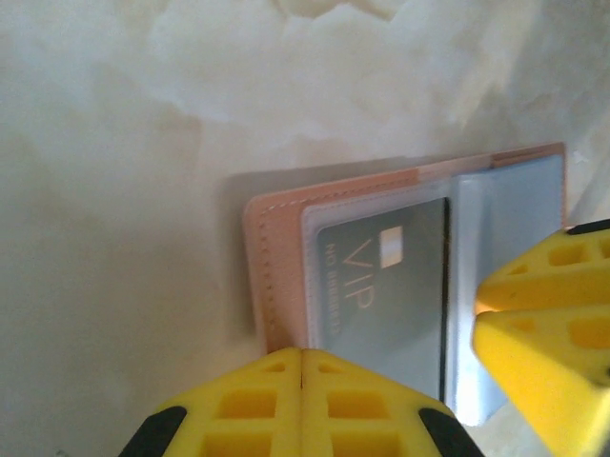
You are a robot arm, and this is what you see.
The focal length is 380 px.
Operator: Need to know the nearer one: the spot at pixel (447,224) or the spot at pixel (252,242).
Robot: spot at pixel (252,242)
Operator: What depth does the camera see the spot at pixel (70,135) at, in centimetres? Leave out the unit.
Robot: 6.9
Operator: If you stretched a string from the spot at pixel (315,327) straight to the spot at pixel (252,242), how long would it be, in centimetres? Leave out the unit.
Robot: 3.0
